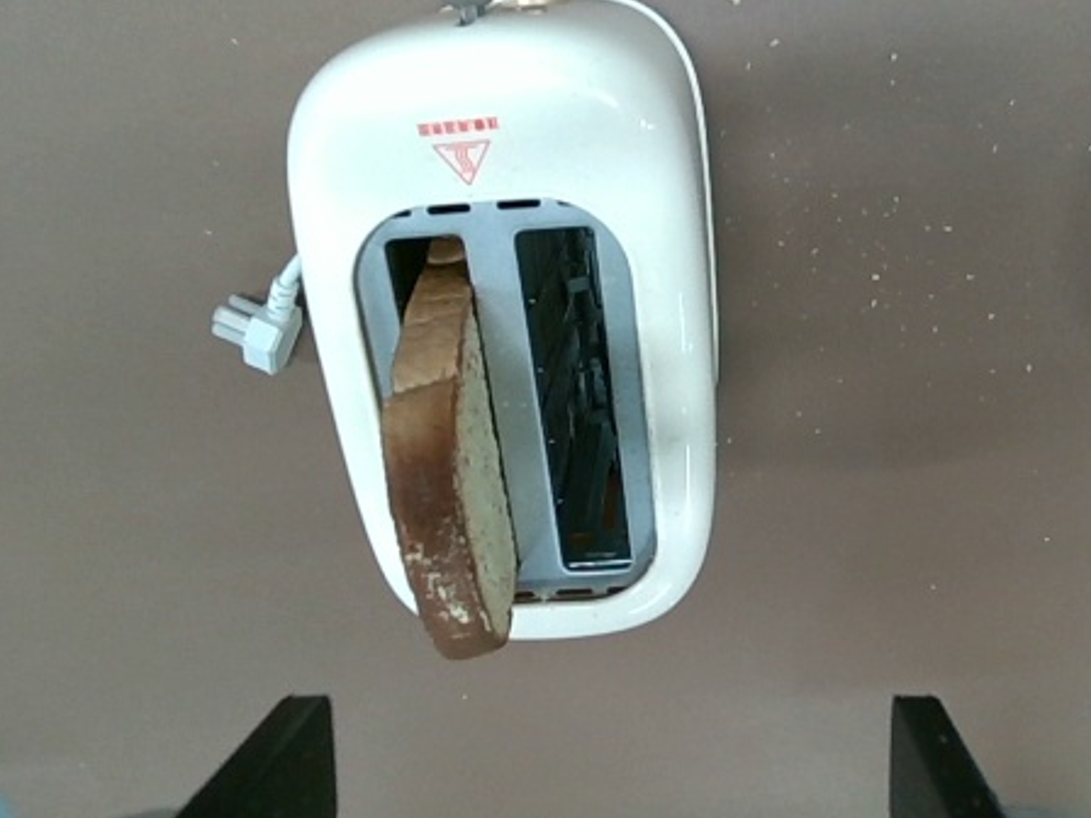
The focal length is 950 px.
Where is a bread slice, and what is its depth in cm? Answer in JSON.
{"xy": [437, 415], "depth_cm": 25.8}
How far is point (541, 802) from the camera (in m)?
0.61
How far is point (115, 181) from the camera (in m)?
0.45
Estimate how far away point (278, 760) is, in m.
0.13
